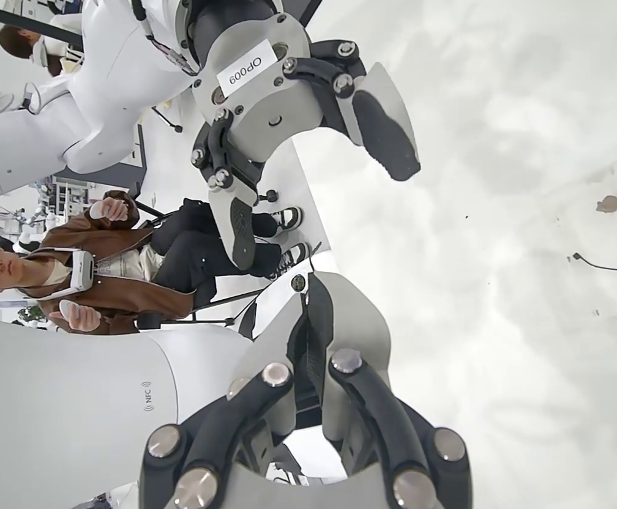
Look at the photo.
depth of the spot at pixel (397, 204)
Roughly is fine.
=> 31 centimeters
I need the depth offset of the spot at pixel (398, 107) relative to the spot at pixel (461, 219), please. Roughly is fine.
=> -13 centimeters
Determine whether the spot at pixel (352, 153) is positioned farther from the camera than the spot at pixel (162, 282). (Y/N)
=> N
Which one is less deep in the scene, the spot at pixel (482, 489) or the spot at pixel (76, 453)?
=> The spot at pixel (482, 489)
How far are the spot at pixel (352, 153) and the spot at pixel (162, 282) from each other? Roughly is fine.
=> 98 centimeters
